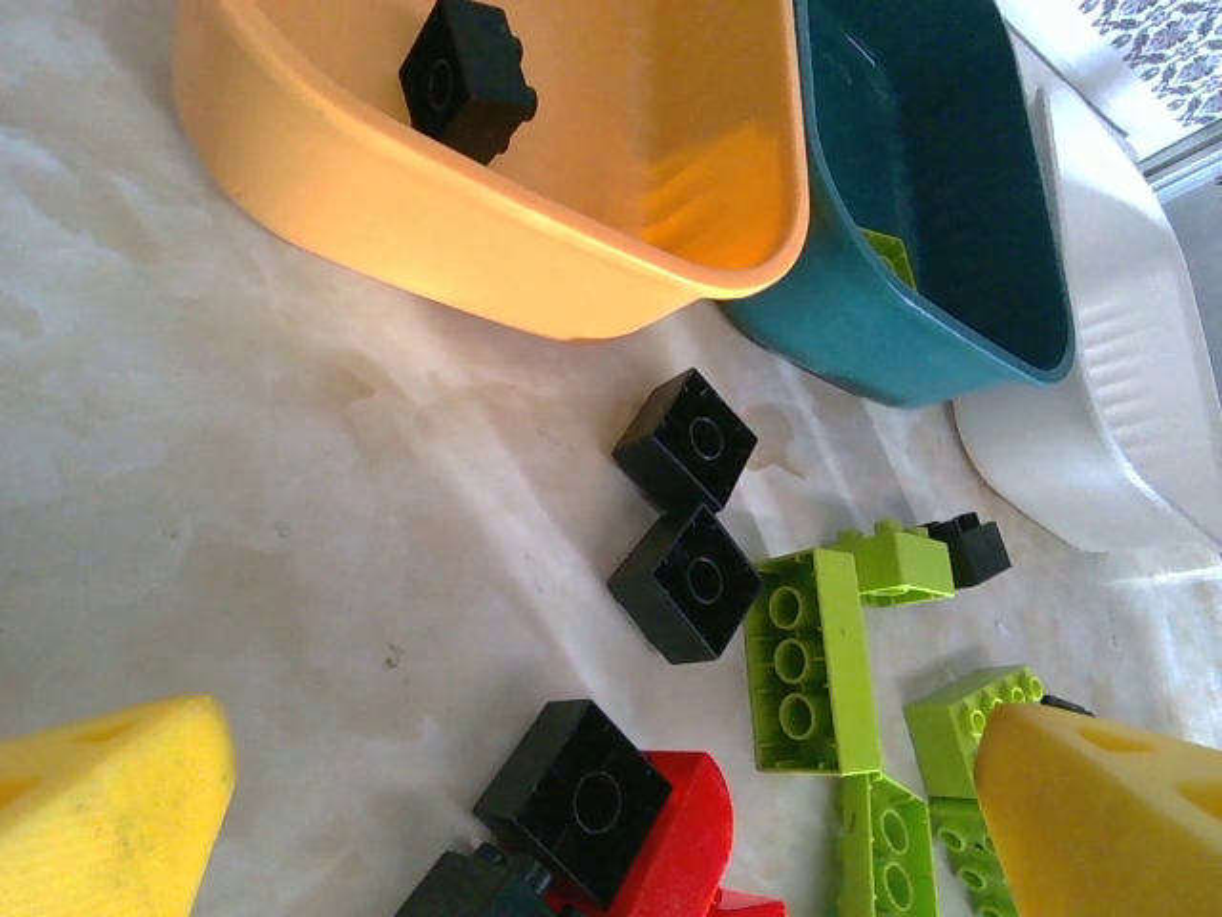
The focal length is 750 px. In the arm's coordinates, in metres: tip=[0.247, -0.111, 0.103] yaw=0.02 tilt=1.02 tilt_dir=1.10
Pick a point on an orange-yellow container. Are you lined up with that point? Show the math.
Orange-yellow container: at (646, 195)
Spot straight below the gripper: (349, 752)
Gap right in the picture ≈ 0.075 m
Gap up in the picture ≈ 0.181 m
Picture right, in the arm's axes = (cos(yaw), sin(yaw)) = (cos(0.02), sin(0.02)) = (1.000, 0.020)
Picture up, in the arm's axes = (-sin(yaw), cos(yaw)) = (-0.020, 1.000)
Move = gap right · picture right + gap up · picture up = 0.075 · (1.000, 0.020) + 0.181 · (-0.020, 1.000) = (0.071, 0.182) m
Goal = tip + move = (0.247, -0.111) + (0.071, 0.182) = (0.318, 0.071) m
Distance to move = √(0.071² + 0.182²) = 0.195 m
Lined up (within 0.02 m)? 0.195 ≥ 0.02, so no
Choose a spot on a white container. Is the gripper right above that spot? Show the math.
White container: at (1110, 453)
Spot straight below the gripper: (349, 752)
Gap right in the picture ≈ 0.269 m
Gap up in the picture ≈ 0.116 m
Picture right, in the arm's axes = (cos(yaw), sin(yaw)) = (cos(0.02), sin(0.02)) = (1.000, 0.020)
Picture up, in the arm's axes = (-sin(yaw), cos(yaw)) = (-0.020, 1.000)
Move = gap right · picture right + gap up · picture up = 0.269 · (1.000, 0.020) + 0.116 · (-0.020, 1.000) = (0.267, 0.121) m
Goal = tip + move = (0.247, -0.111) + (0.267, 0.121) = (0.514, 0.010) m
Distance to move = √(0.267² + 0.121²) = 0.293 m
Lined up (within 0.02 m)? 0.293 ≥ 0.02, so no
